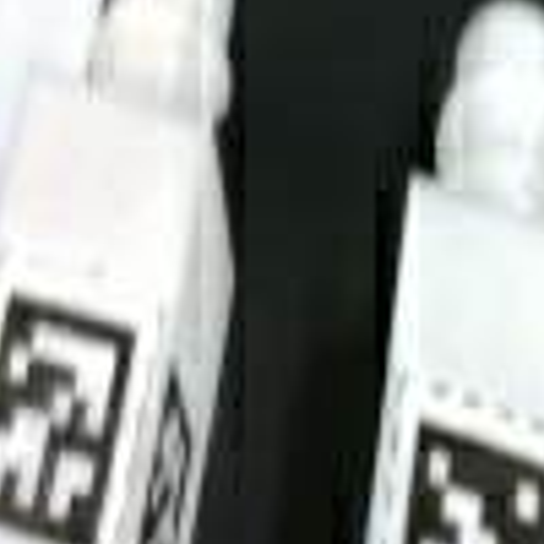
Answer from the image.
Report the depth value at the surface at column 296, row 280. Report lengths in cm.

Approximately 16 centimetres.

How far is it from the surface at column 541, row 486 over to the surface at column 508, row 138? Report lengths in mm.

Estimated: 37 millimetres.

